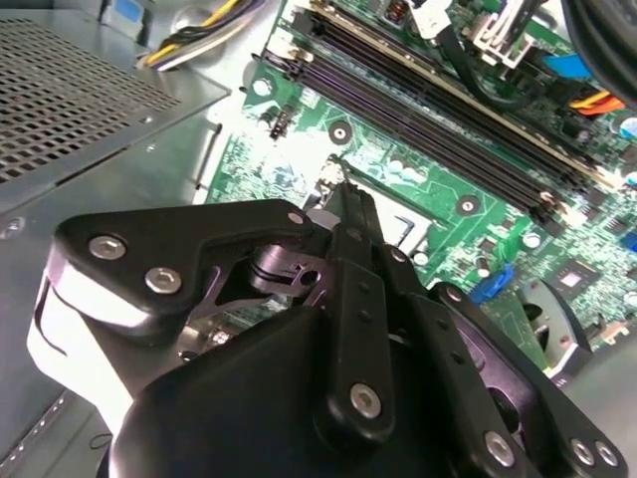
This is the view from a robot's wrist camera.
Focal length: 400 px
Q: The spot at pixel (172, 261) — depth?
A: about 7.8 centimetres
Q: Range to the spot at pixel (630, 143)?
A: about 17.2 centimetres
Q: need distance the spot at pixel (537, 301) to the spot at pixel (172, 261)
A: about 17.0 centimetres
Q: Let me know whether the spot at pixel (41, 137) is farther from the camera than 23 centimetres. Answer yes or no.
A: no
